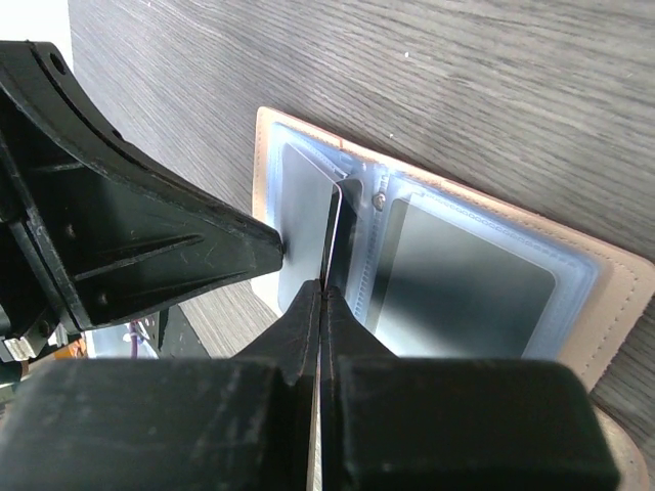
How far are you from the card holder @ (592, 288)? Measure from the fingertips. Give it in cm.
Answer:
approximately 8.6 cm
